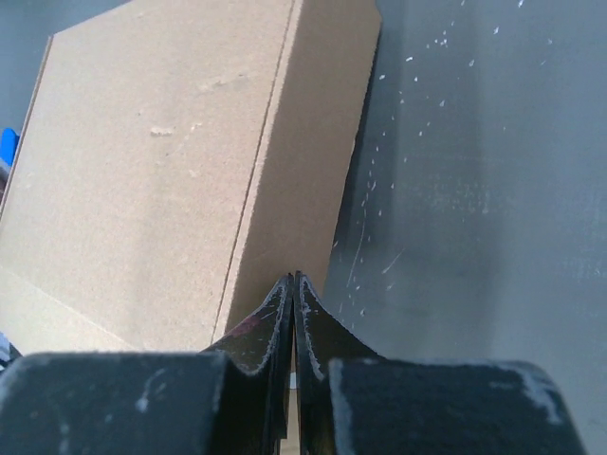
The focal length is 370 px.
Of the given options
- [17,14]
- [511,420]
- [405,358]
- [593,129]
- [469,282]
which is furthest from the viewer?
[17,14]

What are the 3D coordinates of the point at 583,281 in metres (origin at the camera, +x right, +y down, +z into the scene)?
(0.115, 0.021, 0.151)

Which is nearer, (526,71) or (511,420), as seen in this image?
(511,420)

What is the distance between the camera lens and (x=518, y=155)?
16.2 cm

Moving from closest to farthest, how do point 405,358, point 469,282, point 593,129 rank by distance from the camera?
1. point 593,129
2. point 469,282
3. point 405,358

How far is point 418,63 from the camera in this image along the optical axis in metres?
0.185

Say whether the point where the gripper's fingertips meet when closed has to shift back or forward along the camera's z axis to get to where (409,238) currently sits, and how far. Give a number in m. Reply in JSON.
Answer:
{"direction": "forward", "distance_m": 0.043}

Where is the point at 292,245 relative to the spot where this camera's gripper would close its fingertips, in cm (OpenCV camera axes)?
(-0.1, -1.4, 0.4)

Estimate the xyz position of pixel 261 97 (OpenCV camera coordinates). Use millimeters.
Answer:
(-16, -50, 139)

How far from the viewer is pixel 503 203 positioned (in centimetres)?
16.6

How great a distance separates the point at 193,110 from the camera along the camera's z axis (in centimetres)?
16.1

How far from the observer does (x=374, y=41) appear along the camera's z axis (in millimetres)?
187

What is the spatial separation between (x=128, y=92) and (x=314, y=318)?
17.1cm

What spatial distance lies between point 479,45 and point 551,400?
7.04 inches

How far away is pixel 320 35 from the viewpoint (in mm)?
148

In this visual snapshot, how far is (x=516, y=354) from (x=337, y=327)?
119 millimetres

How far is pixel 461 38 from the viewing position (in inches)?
6.78

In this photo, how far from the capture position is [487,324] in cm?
17.3

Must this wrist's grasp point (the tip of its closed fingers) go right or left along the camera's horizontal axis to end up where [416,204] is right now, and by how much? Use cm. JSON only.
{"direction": "right", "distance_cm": 6.1}

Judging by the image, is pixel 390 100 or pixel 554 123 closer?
pixel 554 123

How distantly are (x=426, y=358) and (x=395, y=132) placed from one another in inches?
4.67

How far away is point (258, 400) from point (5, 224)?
12.82 inches

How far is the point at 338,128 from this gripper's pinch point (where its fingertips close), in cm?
7.2

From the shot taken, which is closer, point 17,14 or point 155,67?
point 155,67

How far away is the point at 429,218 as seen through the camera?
18.6 cm

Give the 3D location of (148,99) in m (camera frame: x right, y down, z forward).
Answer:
(-0.078, -0.066, 0.185)
